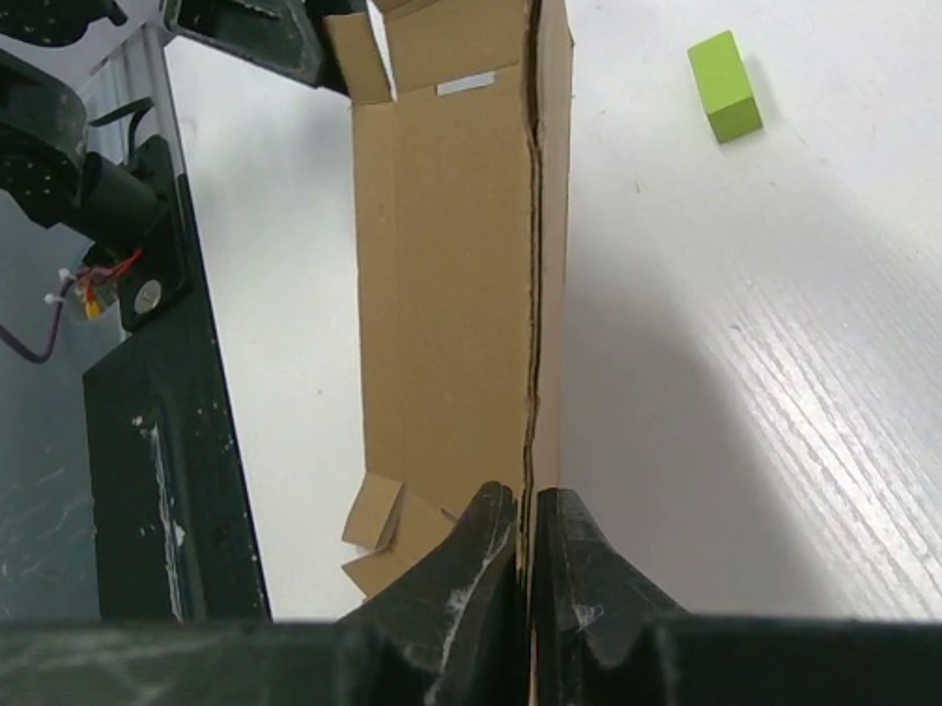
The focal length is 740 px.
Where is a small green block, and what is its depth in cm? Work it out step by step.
Location: (729, 107)
Endpoints: (708, 39), (740, 135)
Apparent span = sqrt((740 - 708)**2 + (135 - 39)**2) = 101 px
Physical span ~ 5.5 cm
Depth = focal length * physical span / apparent span = 740 * 5.5 / 101 = 40.3 cm
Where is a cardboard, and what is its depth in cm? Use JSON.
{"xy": [464, 139], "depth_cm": 28.1}
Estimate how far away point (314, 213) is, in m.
0.529
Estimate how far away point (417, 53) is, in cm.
28.8
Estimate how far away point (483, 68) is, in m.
0.265
